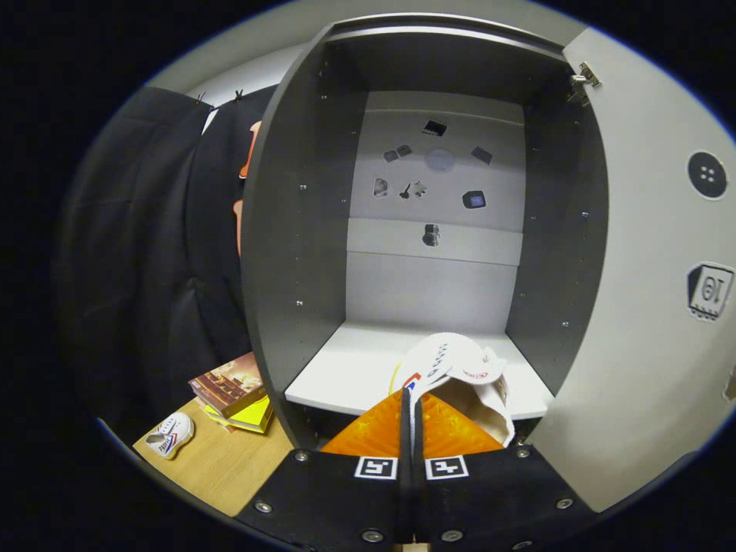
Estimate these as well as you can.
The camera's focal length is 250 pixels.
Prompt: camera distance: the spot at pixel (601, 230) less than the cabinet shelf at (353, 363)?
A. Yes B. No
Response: A. Yes

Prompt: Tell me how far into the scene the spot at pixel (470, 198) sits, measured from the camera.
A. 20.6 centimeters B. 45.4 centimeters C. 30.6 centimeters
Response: B. 45.4 centimeters

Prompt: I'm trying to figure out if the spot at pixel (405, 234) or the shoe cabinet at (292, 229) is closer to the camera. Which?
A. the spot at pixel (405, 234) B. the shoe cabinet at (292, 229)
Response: B. the shoe cabinet at (292, 229)

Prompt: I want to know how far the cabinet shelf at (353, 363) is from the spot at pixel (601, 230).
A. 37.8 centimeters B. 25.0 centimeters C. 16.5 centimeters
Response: A. 37.8 centimeters

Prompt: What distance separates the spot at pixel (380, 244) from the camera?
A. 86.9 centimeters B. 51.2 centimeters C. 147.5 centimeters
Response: B. 51.2 centimeters

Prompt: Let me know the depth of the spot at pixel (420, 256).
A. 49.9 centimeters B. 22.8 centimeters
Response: A. 49.9 centimeters

